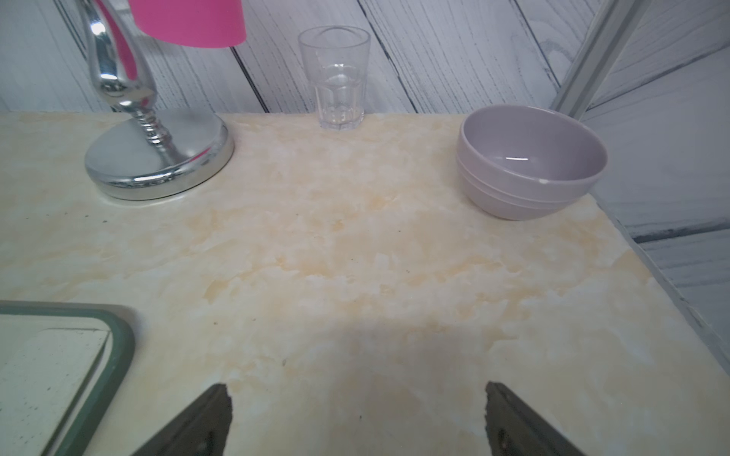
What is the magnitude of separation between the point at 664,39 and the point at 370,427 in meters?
0.443

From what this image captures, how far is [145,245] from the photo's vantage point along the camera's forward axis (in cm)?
22.5

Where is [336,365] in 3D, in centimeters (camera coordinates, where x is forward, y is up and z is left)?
(16.8, -8.0, 1.6)

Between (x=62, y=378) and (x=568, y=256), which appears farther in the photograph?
(x=568, y=256)

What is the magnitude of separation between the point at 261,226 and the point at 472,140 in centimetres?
22.0

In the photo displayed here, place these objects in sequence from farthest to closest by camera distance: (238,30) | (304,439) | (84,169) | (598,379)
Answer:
(84,169), (238,30), (598,379), (304,439)

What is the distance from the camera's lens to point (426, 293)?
0.199 metres

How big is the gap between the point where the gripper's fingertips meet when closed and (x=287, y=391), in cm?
8.9

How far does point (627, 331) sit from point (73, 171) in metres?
0.540

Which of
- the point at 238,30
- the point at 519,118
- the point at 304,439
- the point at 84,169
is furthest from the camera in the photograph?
the point at 84,169

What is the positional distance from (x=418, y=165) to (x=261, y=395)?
0.250 m

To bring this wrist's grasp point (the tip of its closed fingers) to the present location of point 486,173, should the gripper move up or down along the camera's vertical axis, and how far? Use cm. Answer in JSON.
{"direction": "up", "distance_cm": 9.5}

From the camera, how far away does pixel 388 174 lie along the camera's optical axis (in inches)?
11.23

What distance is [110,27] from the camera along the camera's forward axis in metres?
0.221

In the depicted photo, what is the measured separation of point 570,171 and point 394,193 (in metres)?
0.157

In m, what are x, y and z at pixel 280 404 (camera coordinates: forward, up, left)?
(0.155, -0.096, 0.049)

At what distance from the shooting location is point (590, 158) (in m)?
0.213

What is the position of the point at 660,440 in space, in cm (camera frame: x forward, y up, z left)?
(14.6, -11.0, -17.3)

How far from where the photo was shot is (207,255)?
219 millimetres

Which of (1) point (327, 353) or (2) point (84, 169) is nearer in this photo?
(1) point (327, 353)

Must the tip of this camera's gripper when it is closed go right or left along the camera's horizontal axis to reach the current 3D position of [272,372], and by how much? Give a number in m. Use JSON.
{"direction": "left", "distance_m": 0.058}

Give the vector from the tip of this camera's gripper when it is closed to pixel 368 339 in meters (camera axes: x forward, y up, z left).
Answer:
(0.083, -0.017, -0.005)

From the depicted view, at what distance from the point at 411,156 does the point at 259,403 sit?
10.45 inches

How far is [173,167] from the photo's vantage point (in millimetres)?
259

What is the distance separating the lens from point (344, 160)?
0.300m

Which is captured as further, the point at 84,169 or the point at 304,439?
the point at 84,169

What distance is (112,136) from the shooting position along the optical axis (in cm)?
28.9
